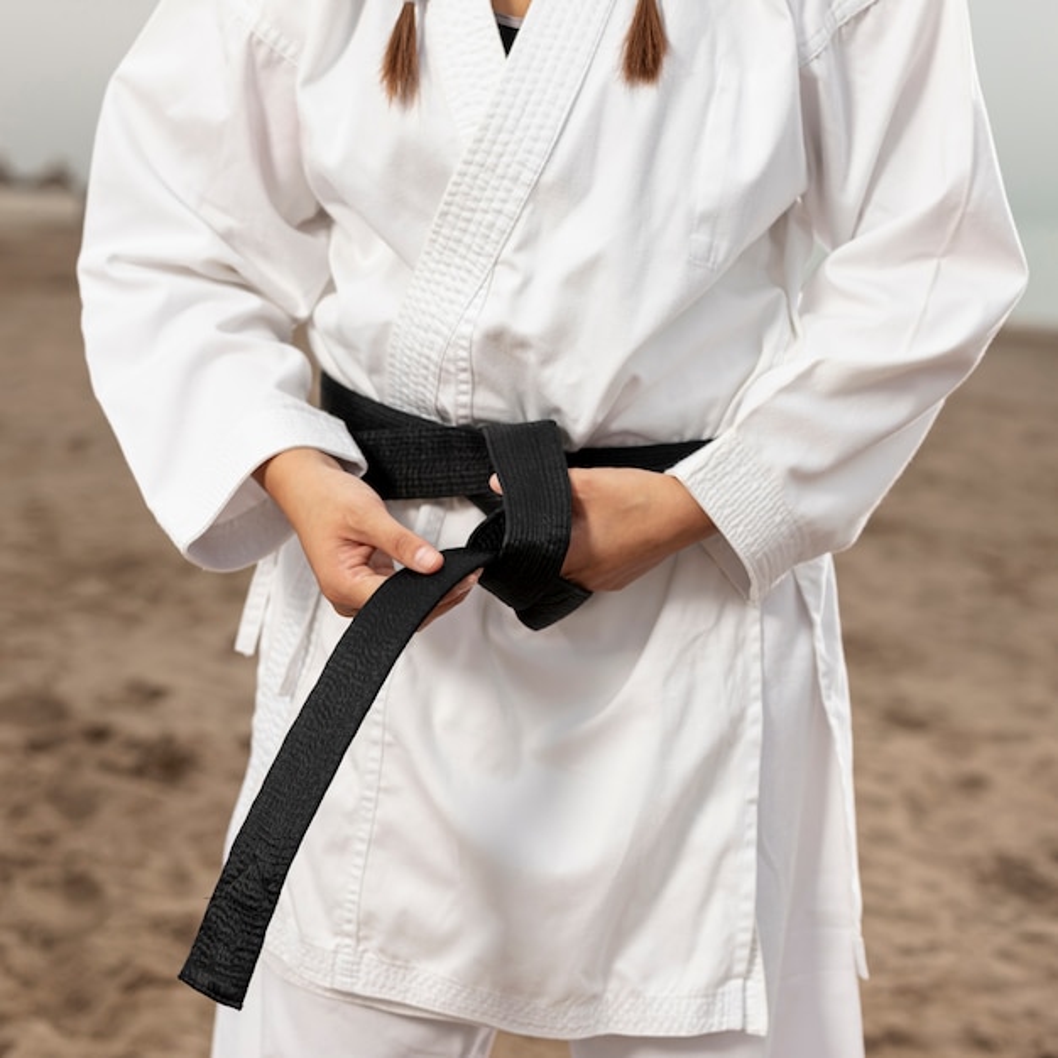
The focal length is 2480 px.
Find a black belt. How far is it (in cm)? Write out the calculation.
Position in the image: (387, 631)
Edges: (185, 981), (534, 423)
Size in pixels = sqrt((534 - 185)^2 + (981 - 423)^2) = 658 px
True size ≈ 47.0 cm
Distance = focal length * true size / size in pixels = 2480 * 47.0 / 658 = 177.1 cm
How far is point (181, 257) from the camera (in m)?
1.934
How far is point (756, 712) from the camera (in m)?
1.913
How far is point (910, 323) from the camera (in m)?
1.848
